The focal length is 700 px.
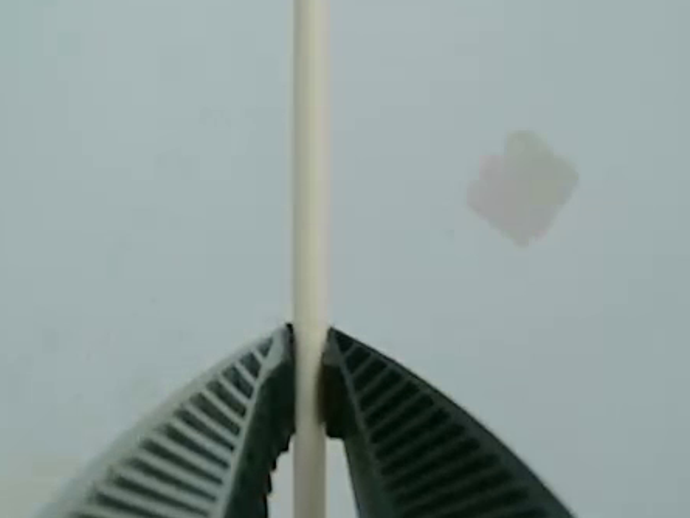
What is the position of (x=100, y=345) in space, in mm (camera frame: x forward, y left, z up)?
(369, 125, -44)

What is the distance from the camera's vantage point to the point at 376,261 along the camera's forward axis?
15.35 inches

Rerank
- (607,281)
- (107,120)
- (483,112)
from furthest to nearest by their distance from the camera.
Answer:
(607,281) → (483,112) → (107,120)

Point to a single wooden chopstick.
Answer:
(309, 138)

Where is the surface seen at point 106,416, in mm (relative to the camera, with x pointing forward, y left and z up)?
(381, 125, -83)

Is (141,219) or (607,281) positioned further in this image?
(607,281)

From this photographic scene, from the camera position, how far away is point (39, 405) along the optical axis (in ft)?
1.22

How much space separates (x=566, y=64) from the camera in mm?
383

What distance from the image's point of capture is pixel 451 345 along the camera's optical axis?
41.7cm

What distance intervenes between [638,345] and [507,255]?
11.7 centimetres

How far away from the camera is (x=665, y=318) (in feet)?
1.47

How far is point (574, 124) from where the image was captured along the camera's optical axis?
0.39m

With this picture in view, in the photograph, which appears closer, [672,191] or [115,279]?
[115,279]

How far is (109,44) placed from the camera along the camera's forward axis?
1.077 feet

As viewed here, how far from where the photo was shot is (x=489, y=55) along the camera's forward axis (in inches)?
14.63

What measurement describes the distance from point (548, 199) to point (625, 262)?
72 mm

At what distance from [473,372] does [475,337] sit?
0.02m

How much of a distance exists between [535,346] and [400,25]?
0.688 feet
